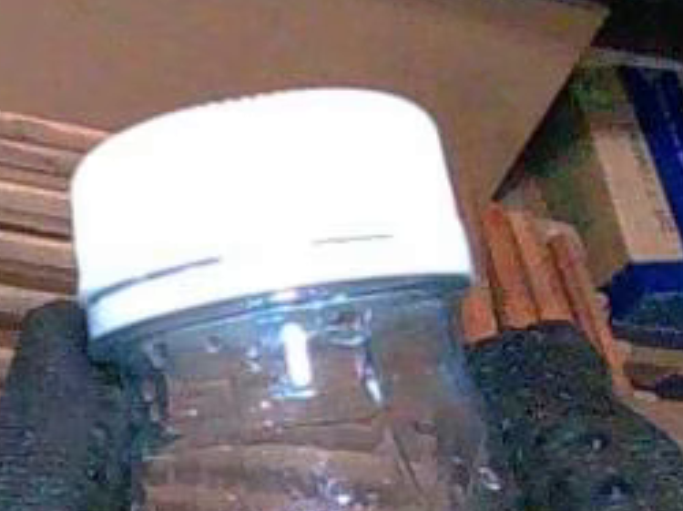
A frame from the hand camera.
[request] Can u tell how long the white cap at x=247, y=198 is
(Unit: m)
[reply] roughly 0.029 m
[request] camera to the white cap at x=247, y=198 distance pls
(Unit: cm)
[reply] roughly 7.7 cm
